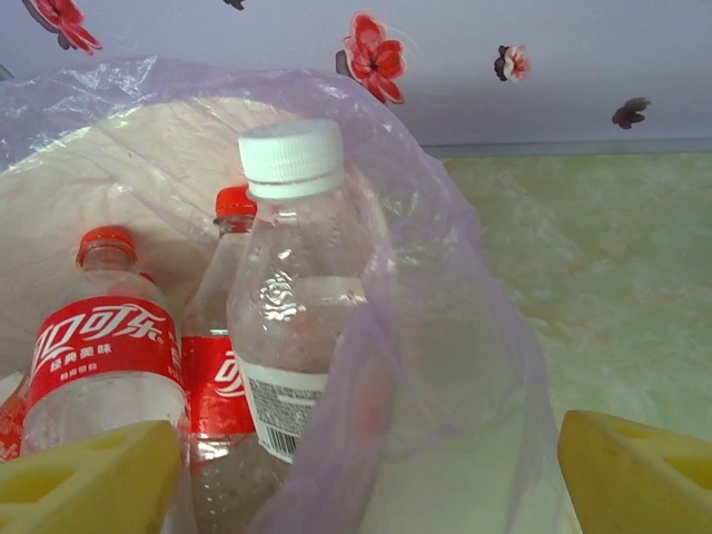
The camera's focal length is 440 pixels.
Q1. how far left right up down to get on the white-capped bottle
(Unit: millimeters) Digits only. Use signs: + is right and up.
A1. -24, 3

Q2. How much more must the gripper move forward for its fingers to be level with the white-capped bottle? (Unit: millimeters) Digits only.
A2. 54

